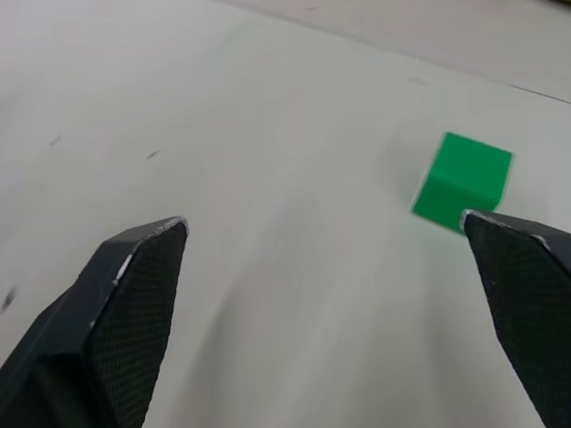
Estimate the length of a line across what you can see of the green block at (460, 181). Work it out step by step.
Physical size ≈ 2.7 cm
Edges: (429, 168), (500, 199)
Size in pixels = √((500 - 429)² + (199 - 168)²) = 77 px
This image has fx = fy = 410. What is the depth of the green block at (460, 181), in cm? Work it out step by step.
Distance = focal length × physical size / size in pixels = 410 × 2.7 / 77 = 14.4 cm
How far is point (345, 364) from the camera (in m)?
0.13
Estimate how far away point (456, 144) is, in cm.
16.2
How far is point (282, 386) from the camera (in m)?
0.13
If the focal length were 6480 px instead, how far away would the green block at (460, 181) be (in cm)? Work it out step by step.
Distance = focal length × physical size / size in pixels = 6480 × 2.7 / 77 = 227.2 cm
